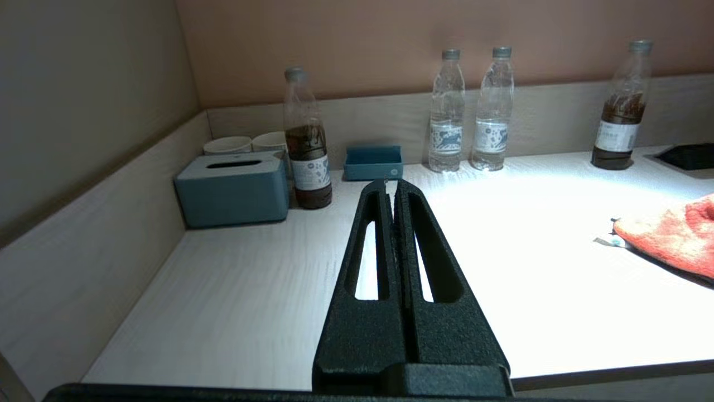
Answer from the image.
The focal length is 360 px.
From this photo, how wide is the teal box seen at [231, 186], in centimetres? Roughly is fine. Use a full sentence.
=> In reality, the teal box seen at [231, 186] is 17 centimetres wide.
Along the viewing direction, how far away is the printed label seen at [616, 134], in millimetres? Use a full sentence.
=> Looking through the camera, the printed label seen at [616, 134] is about 665 millimetres away.
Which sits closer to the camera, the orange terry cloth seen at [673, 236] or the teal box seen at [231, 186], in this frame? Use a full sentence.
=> Between the orange terry cloth seen at [673, 236] and the teal box seen at [231, 186], the one more in the foreground is the orange terry cloth.
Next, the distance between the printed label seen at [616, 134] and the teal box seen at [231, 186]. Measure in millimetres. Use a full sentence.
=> The distance separating the printed label seen at [616, 134] and the teal box seen at [231, 186] is roughly 691 millimetres.
